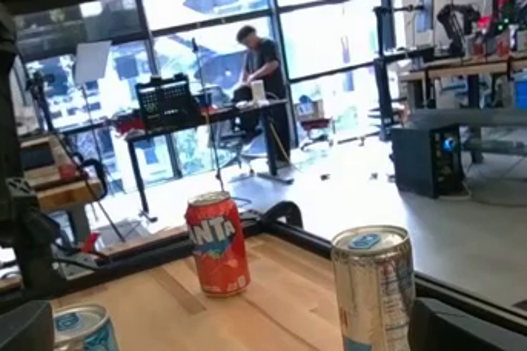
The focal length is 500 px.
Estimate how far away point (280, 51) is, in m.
4.41
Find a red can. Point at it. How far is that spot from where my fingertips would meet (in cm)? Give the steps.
Where the fingertips would meet: at (242, 332), depth ≈ 10.9 cm
Red can: at (214, 223), depth ≈ 59.8 cm
Ahead = object depth - fingertip depth = 59.8 - 10.9 = 48.9 cm
Right of the fingertips ≈ 1.3 cm
Down from the fingertips ≈ -4.6 cm
Total distance = √(ahead² + right² + down²) = √(48.9² + 1.3² + (-4.6)²) = 49.1 cm
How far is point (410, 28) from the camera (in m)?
3.85
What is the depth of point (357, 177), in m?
4.03
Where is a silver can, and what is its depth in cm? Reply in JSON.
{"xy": [371, 250], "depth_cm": 32.5}
